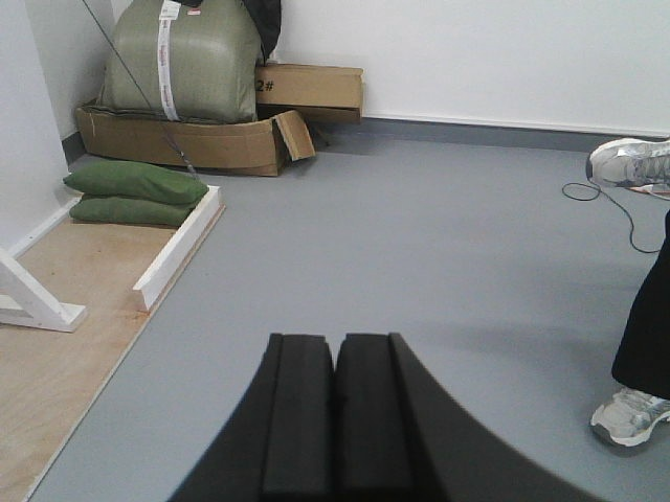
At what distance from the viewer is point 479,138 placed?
262.3cm

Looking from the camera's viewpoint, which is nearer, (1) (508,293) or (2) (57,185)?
(1) (508,293)

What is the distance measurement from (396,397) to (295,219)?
1884mm

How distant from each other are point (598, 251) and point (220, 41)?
64.59 inches

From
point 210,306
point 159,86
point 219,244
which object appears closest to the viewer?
point 210,306

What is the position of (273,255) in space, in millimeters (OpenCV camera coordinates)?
(-204, 69, 1768)

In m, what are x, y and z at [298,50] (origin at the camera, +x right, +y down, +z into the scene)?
(-0.170, -0.906, 2.548)

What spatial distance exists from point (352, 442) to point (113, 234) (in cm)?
189.5

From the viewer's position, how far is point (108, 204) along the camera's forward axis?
6.105 ft

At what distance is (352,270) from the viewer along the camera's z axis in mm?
1707

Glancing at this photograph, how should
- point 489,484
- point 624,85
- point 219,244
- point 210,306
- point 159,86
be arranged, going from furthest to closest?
point 624,85, point 159,86, point 219,244, point 210,306, point 489,484

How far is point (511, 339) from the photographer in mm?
1444

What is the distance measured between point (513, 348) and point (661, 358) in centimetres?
35.8

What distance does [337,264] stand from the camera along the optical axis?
173.4 cm

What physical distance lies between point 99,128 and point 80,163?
0.226 metres

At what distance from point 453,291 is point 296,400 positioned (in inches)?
61.98

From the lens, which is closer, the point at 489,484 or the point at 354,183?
the point at 489,484

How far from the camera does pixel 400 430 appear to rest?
101 millimetres

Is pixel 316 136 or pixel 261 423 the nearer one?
pixel 261 423

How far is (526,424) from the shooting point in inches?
47.50

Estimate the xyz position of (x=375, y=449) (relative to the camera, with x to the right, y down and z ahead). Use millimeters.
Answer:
(8, 40, 97)

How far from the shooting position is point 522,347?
4.650 feet

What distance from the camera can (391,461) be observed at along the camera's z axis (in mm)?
94
